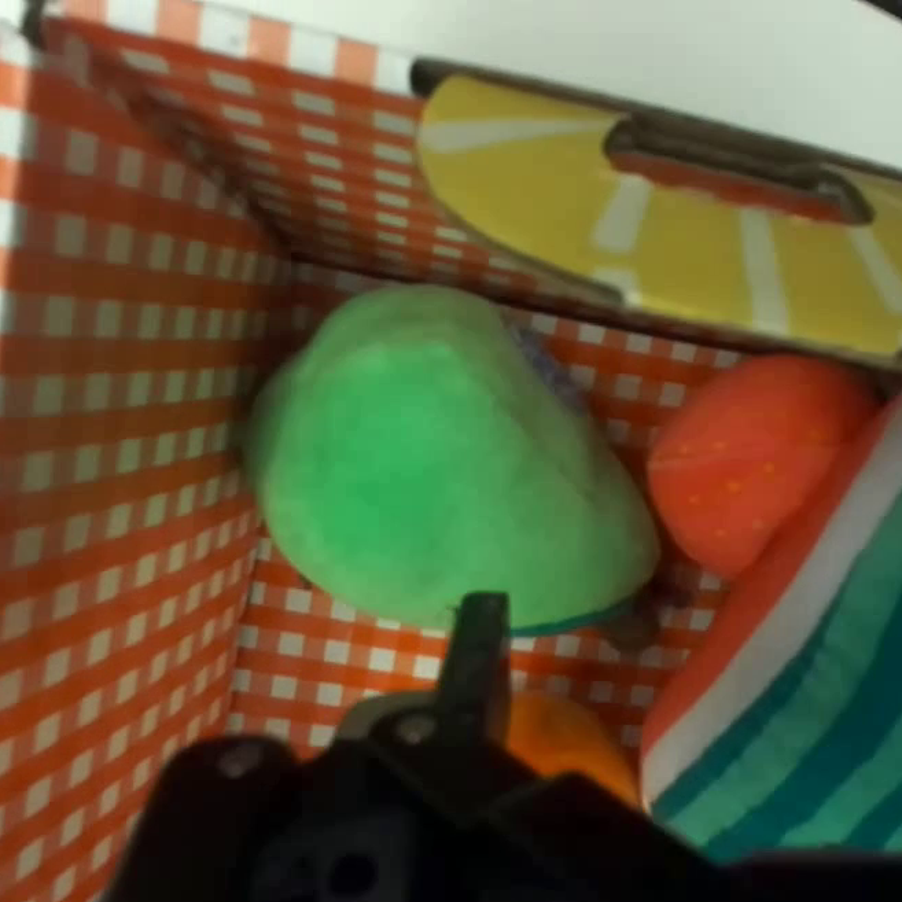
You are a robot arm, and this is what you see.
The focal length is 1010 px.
The physical width of the green plushie comes out to 2.8 inches.
The vector from the green plushie at column 440, row 478 to the box at column 201, row 194 has a length of 2.4 inches.
